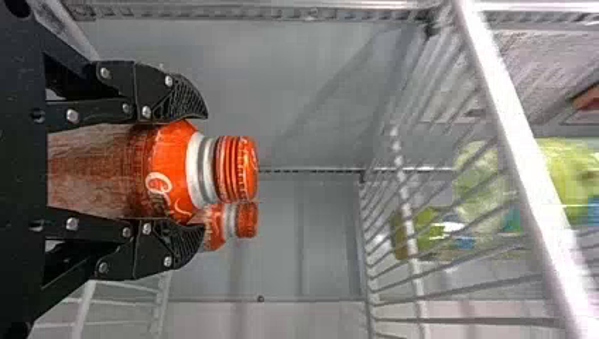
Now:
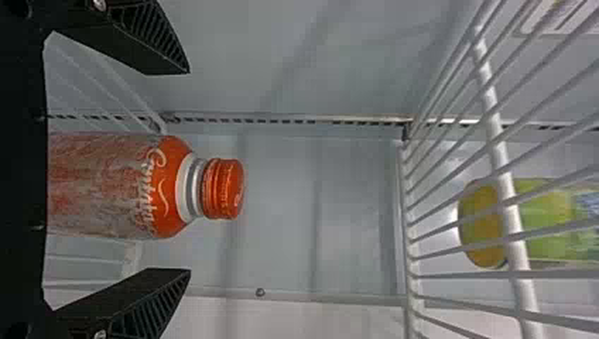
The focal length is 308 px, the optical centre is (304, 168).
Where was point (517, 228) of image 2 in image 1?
[411, 231]
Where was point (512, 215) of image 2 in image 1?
[409, 224]
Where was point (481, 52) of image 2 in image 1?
[394, 136]
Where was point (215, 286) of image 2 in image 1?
[226, 295]
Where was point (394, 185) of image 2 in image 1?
[356, 215]
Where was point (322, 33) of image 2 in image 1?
[304, 121]
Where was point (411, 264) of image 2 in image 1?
[369, 270]
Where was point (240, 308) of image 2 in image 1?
[248, 309]
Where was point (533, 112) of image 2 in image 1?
[413, 172]
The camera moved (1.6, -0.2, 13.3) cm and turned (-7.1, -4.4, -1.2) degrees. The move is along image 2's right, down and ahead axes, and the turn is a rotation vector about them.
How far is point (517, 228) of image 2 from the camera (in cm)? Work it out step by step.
In image 1: (411, 231)
Lens distortion: small
Without the rotation = (411, 231) rotated by (7.1, 4.4, 1.2) degrees = (435, 196)
Parallax in x = 435 - 517 = -82 px
Pixels from centre = 435 - 304 = 131 px
Depth = (focal length · move right - pixels from centre · move ahead) / parallax = (308 · 1.6 - 131 · 13.3) / (-82) = (492.8 - 1742.3) / (-82) = -1249.5 / (-82) = 15.2 cm
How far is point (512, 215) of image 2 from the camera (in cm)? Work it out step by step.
In image 1: (409, 224)
Lens distortion: small
Without the rotation = (409, 224) rotated by (7.1, 4.4, 1.2) degrees = (434, 189)
Parallax in x = 434 - 512 = -78 px
Pixels from centre = 434 - 304 = 130 px
Depth = (focal length · move right - pixels from centre · move ahead) / parallax = (308 · 1.6 - 130 · 13.3) / (-78) = (492.8 - 1729) / (-78) = -1236.2 / (-78) = 15.8 cm
